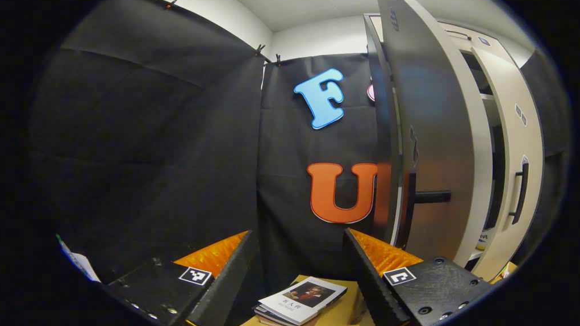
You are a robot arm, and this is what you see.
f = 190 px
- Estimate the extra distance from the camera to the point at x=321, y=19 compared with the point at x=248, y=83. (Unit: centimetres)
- 60.1cm
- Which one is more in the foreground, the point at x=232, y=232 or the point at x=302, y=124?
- the point at x=232, y=232
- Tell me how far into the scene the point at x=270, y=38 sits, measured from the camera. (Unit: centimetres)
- 169.7cm
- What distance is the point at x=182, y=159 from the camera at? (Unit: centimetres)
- 58.1cm
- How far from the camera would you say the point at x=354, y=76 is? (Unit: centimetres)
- 87.3cm
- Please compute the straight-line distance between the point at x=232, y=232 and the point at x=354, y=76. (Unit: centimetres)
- 112.4cm
